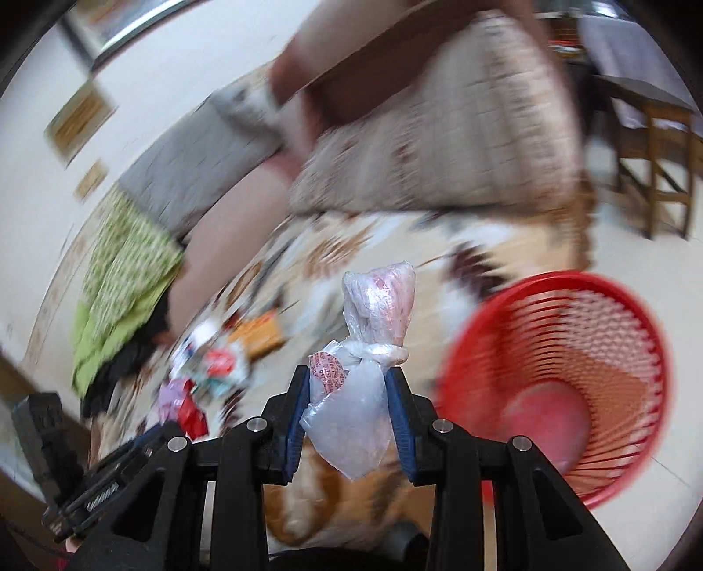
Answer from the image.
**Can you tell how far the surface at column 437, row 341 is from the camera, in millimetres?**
The surface at column 437, row 341 sits about 258 millimetres away.

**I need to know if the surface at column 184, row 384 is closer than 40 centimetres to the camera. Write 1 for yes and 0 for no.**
1

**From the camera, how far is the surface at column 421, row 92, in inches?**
It's roughly 15.0 inches from the lens.

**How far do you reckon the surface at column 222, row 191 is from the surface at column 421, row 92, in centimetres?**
Roughly 72.7 centimetres in a straight line.

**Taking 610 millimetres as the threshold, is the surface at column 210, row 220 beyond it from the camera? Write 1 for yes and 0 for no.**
1

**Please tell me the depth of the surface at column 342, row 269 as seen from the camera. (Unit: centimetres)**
Roughly 43.5 centimetres from the viewpoint.

